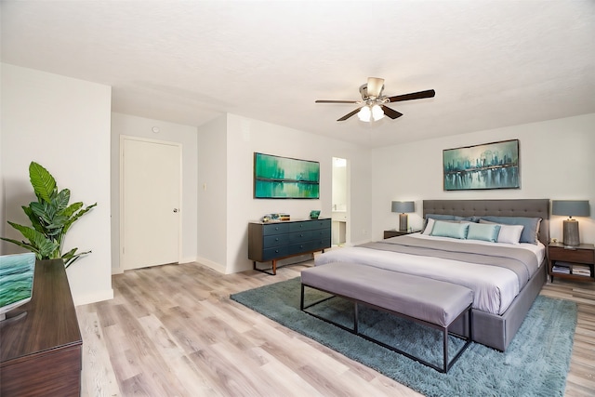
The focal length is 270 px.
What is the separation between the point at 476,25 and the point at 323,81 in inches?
56.0

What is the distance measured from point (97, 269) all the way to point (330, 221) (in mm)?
3653

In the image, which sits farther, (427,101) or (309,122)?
(309,122)

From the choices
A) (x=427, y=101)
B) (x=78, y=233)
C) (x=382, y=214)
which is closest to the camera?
(x=78, y=233)

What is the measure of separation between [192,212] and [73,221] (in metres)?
2.12

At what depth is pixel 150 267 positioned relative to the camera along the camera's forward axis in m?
4.55

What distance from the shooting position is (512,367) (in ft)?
6.22

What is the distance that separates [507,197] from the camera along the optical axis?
15.7ft

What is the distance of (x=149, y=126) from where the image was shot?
4504mm

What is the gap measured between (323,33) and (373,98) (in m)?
0.95

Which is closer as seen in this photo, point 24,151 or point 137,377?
point 137,377

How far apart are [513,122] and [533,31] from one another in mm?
2979

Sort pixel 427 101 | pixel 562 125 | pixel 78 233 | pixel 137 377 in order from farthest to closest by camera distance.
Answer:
pixel 562 125 → pixel 427 101 → pixel 78 233 → pixel 137 377

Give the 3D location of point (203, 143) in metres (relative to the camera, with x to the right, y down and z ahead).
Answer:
(-1.69, -0.98, 4.86)

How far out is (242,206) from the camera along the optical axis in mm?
4422

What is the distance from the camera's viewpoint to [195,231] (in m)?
5.00

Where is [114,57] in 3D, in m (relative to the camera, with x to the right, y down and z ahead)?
(-1.69, -1.31, 2.52)

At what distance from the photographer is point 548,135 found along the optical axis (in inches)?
172

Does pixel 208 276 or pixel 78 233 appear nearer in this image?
pixel 78 233

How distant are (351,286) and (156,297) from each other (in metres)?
2.36

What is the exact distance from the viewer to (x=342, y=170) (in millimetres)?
7473

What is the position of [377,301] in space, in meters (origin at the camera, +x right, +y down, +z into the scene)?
(0.64, 0.82, 2.17)

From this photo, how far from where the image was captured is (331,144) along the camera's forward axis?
19.2ft
